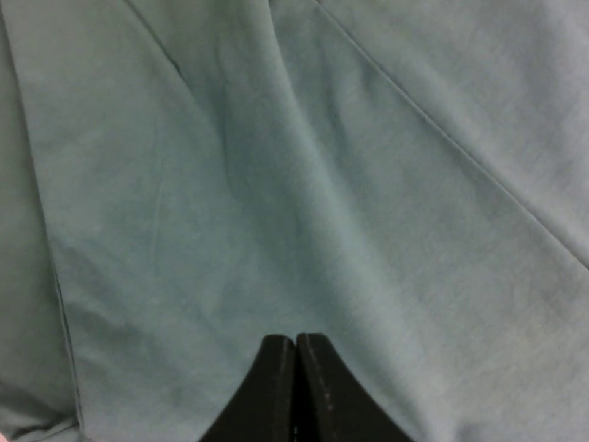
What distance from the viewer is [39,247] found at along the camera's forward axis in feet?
0.792

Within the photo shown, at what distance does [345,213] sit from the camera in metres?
0.236

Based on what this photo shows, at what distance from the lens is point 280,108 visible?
0.808 feet

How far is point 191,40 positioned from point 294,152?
0.072m

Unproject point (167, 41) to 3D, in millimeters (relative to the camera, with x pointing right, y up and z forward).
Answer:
(-58, 82, 255)

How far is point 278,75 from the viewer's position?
0.249 metres

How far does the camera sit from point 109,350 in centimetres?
23.1

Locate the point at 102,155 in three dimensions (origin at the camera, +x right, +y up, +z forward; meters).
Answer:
(-0.086, 0.029, 0.247)

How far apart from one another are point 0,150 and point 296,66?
0.139 metres

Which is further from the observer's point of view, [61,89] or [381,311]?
[61,89]

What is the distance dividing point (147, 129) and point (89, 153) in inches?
1.11

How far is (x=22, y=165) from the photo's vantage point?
0.248 meters

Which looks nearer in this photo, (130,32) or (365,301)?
(365,301)

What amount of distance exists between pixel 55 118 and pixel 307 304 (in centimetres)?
14.1

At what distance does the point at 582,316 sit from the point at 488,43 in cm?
12.0

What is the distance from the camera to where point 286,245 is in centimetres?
23.5

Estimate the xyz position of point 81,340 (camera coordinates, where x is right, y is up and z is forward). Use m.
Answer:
(-0.090, -0.051, 0.233)

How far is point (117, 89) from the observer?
0.252 metres

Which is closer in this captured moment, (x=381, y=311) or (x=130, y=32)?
(x=381, y=311)

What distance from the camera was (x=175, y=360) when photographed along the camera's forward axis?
0.751 feet
